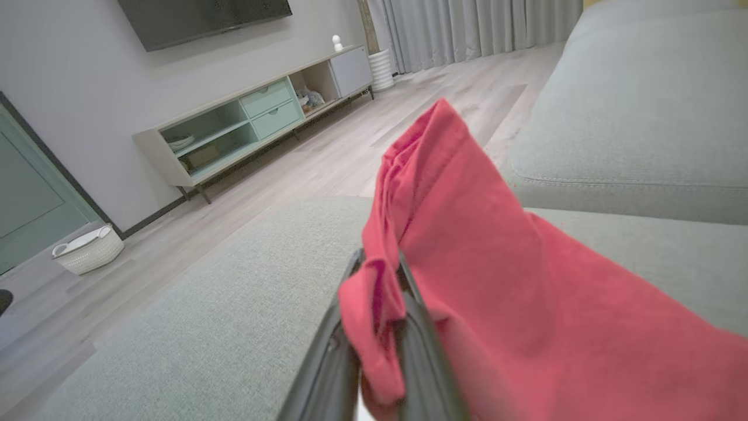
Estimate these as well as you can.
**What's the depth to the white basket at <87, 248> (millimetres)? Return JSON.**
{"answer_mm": 1502}

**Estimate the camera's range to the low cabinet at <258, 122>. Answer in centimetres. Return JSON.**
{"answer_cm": 193.8}

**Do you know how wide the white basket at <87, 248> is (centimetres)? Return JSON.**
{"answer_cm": 20.5}

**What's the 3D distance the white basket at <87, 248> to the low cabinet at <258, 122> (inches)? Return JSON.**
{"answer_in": 47.7}

